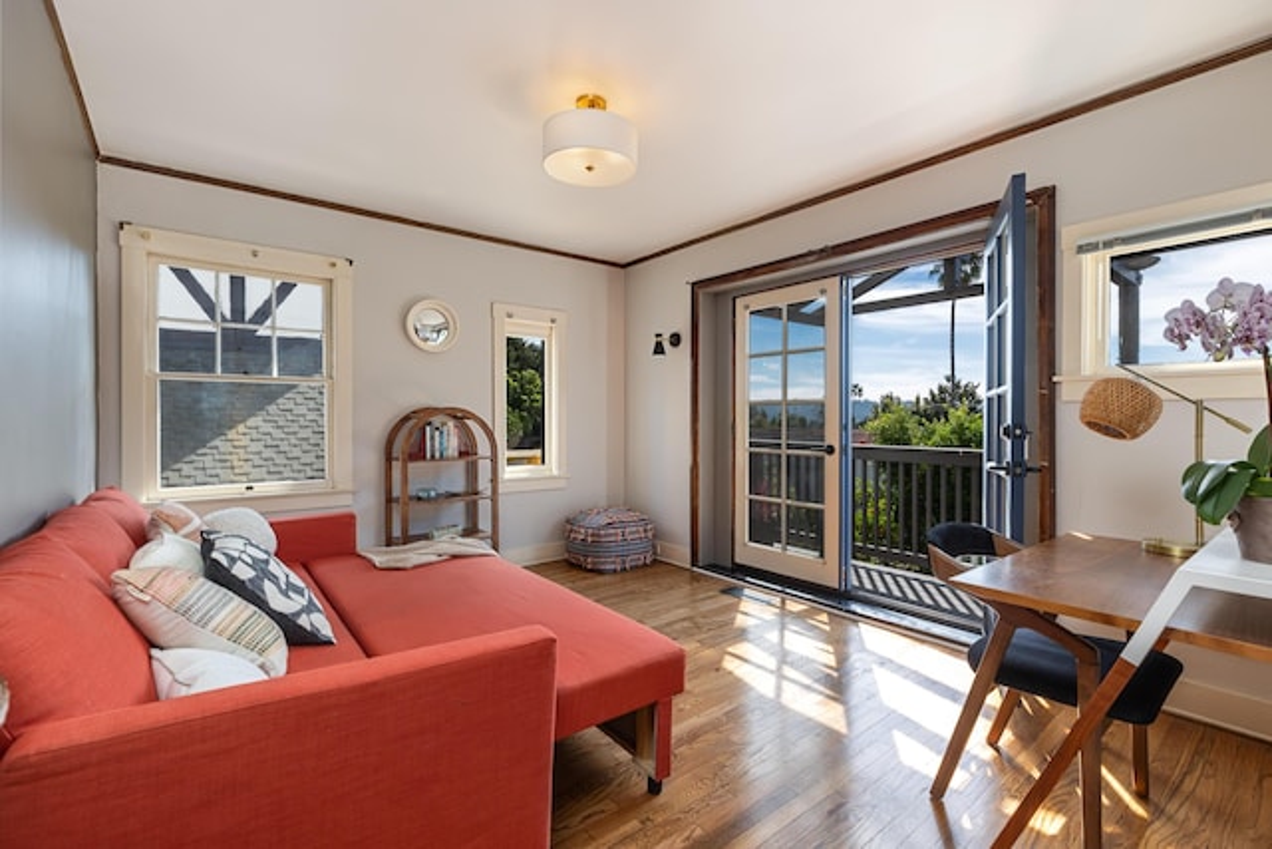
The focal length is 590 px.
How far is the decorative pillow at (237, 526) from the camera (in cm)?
232.2
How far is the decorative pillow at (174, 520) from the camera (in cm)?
207.0
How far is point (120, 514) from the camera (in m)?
2.026
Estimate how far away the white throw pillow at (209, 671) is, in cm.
121.9
